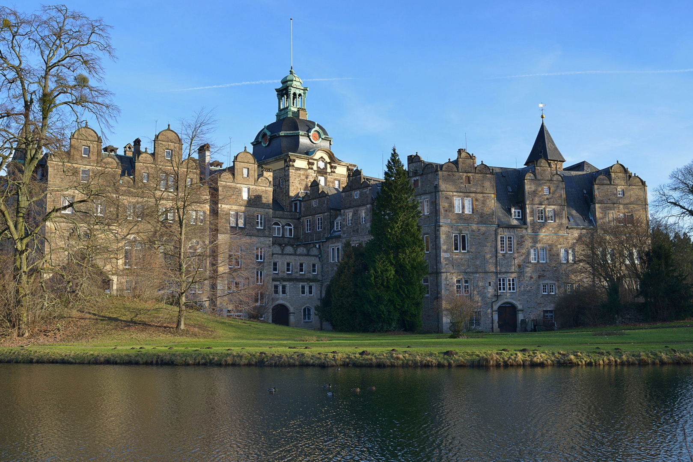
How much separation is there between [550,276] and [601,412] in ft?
134

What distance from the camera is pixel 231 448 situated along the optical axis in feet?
46.5

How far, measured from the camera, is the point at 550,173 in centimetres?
5900

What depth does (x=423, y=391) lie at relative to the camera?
2048 centimetres

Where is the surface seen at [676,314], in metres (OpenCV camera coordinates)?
(23.11, 5.85, 47.09)

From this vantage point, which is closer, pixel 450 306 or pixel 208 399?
pixel 208 399

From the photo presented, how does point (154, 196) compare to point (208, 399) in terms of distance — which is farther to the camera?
point (154, 196)

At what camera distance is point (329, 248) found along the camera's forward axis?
210ft

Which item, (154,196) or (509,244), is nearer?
(154,196)

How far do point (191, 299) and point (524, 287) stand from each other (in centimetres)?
2727

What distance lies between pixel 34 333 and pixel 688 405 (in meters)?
30.4

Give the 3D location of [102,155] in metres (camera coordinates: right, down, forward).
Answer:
(-20.58, -6.41, 56.78)

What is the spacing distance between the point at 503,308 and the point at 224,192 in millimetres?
25982

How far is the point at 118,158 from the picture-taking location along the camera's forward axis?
6003 cm

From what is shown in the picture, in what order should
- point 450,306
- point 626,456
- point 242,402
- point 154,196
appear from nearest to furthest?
point 626,456 < point 242,402 < point 154,196 < point 450,306

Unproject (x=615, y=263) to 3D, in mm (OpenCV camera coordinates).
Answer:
(21281, 2554, 53219)

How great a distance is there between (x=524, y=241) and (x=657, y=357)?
30283 mm

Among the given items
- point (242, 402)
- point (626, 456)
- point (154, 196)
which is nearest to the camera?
point (626, 456)

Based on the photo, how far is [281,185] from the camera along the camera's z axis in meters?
76.2

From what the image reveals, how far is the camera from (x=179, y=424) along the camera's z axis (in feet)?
53.2

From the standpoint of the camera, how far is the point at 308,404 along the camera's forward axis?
1864 centimetres

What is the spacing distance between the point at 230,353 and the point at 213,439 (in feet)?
44.6

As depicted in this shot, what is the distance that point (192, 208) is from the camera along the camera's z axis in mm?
44750
